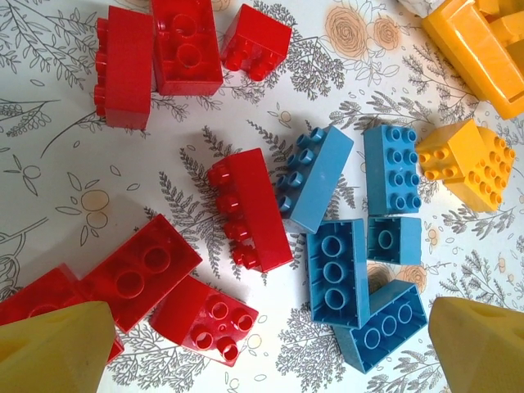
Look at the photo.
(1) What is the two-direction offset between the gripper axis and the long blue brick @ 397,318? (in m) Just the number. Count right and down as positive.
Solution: [+0.087, +0.095]
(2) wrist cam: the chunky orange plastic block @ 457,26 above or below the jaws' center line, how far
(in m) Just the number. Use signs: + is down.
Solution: -0.084
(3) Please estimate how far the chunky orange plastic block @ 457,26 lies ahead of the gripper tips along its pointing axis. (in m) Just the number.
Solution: 0.204
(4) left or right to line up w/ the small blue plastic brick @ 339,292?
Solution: right
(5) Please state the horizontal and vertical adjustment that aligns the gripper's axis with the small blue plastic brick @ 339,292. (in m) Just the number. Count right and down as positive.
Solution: [+0.044, +0.069]
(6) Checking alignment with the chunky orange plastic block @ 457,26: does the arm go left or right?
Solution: right
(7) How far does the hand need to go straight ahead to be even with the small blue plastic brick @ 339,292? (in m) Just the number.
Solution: 0.084
